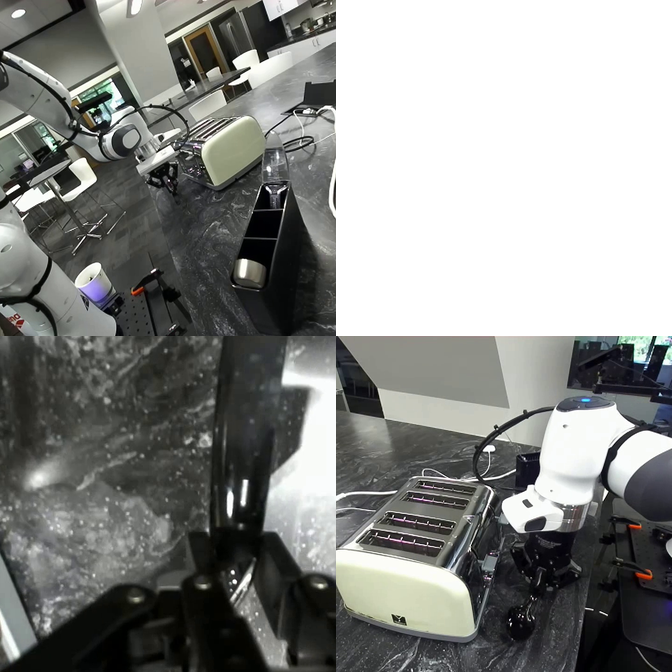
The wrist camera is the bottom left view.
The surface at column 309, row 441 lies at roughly 19.1cm from the camera.
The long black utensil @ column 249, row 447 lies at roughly 15.0cm from the camera.
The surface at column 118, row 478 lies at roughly 19.8cm from the camera.
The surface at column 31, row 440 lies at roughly 19.1cm from the camera.
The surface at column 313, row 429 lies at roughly 18.9cm from the camera.
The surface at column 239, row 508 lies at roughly 15.8cm from the camera.
